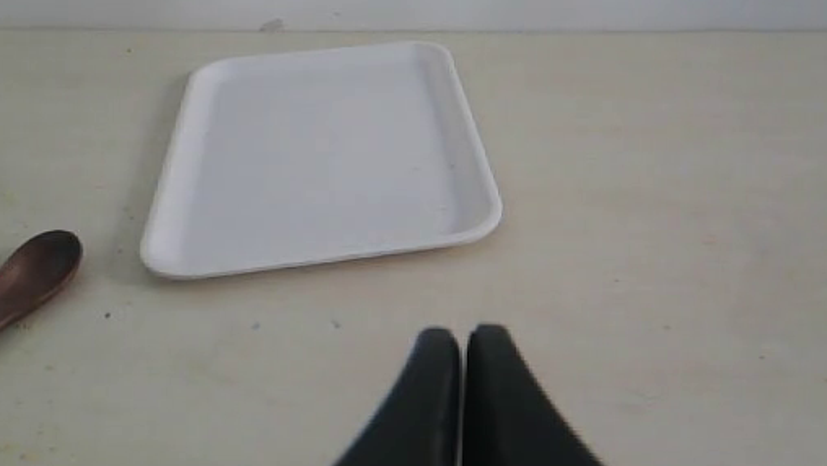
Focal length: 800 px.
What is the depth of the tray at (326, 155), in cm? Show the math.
True span ≈ 19.5 cm
Edge pixels: (162, 174), (477, 136)
Apparent span = sqrt((477 - 162)^2 + (174 - 136)^2) = 317 px
Depth = focal length * true span / apparent span = 800 * 19.5 / 317 = 49.2 cm
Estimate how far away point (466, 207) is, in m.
0.47
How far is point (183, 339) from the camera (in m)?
0.39
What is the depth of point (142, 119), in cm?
56.7
